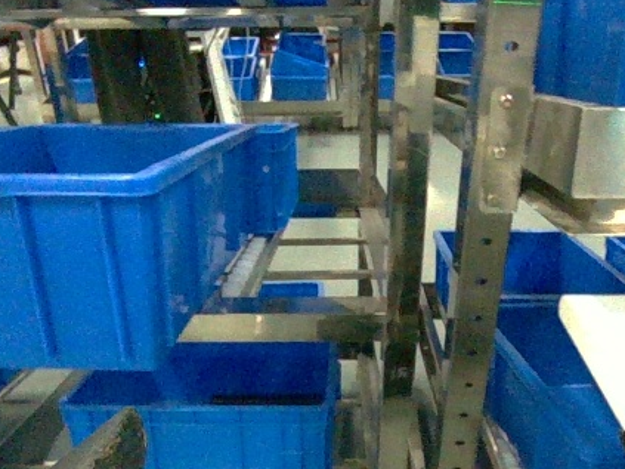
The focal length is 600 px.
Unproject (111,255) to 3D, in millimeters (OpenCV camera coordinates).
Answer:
(-157, 17, 479)

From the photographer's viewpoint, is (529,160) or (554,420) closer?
(529,160)

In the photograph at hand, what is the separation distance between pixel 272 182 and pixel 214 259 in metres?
0.271

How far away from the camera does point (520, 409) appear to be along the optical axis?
85.6 cm

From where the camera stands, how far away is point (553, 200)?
556mm

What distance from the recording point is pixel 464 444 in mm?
774

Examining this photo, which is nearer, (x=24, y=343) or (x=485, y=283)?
(x=24, y=343)

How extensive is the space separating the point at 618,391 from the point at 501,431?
58.2 centimetres

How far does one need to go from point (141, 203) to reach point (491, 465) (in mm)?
741

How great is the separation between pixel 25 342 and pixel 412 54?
422 millimetres

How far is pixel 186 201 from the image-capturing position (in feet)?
1.894

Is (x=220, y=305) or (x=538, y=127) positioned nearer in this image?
(x=538, y=127)

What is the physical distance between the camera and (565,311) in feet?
1.801

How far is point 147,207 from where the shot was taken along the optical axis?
1.578 feet

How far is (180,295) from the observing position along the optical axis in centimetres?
56.8

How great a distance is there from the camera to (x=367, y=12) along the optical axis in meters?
1.070

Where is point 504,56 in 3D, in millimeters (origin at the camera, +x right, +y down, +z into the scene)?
(181, -166, 573)
